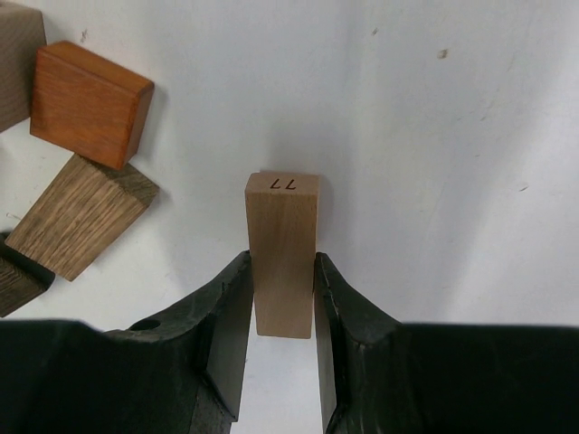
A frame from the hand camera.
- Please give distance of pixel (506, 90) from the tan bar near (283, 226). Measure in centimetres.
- Approximately 8.7 centimetres
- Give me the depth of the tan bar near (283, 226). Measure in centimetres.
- Approximately 12.7 centimetres
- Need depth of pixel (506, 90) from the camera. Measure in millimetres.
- Approximately 116 millimetres
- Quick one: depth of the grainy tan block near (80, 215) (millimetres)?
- Approximately 132 millimetres
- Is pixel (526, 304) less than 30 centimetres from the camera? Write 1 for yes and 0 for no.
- 1
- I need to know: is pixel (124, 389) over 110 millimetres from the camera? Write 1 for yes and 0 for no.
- 0
